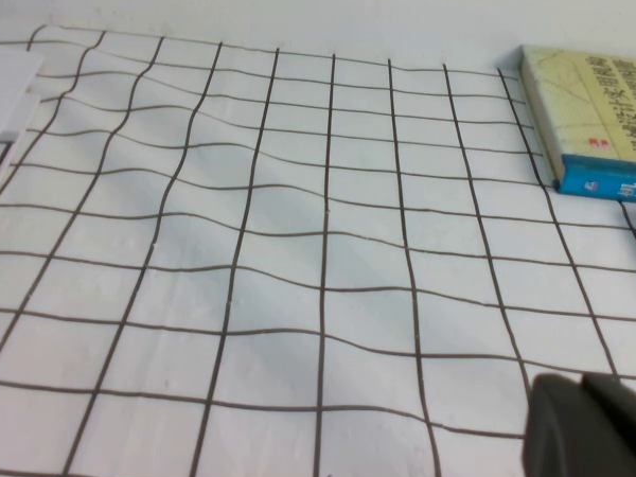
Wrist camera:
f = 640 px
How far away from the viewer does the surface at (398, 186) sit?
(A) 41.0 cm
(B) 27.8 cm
A
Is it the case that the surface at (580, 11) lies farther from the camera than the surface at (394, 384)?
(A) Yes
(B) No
A
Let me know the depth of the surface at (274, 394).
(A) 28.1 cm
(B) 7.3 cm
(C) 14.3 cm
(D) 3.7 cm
A
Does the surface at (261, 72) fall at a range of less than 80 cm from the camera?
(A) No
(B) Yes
B
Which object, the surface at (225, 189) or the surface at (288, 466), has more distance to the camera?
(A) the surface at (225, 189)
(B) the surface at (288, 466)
A
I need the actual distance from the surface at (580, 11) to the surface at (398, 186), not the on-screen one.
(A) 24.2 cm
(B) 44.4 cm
A
